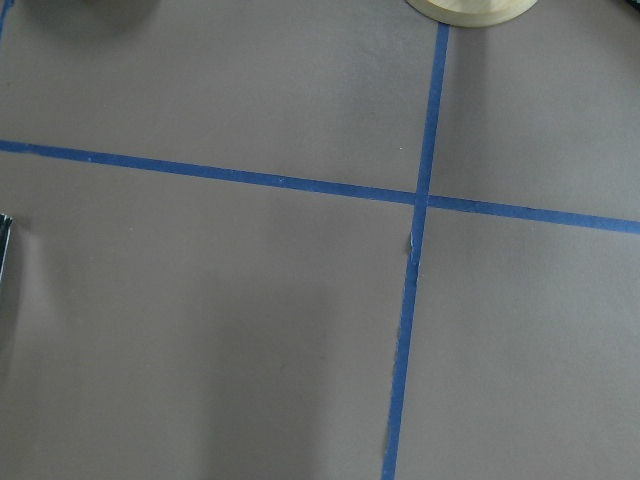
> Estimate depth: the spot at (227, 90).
Approx. 40.6 cm.
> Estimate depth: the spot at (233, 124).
Approx. 40.1 cm.
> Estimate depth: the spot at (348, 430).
Approx. 36.1 cm.
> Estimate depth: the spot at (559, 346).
Approx. 36.1 cm.
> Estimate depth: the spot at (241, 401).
Approx. 36.8 cm.
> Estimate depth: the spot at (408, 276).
Approx. 37.5 cm.
